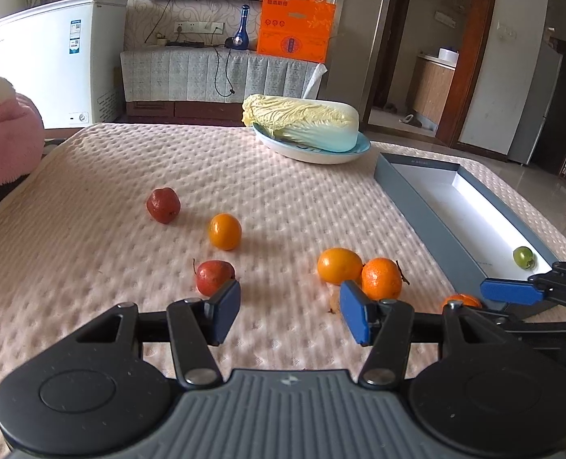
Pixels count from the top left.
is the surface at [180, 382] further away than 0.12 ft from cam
Yes

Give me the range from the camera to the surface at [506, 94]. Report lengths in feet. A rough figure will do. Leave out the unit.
6

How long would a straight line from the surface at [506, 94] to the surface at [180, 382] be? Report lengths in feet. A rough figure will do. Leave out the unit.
10

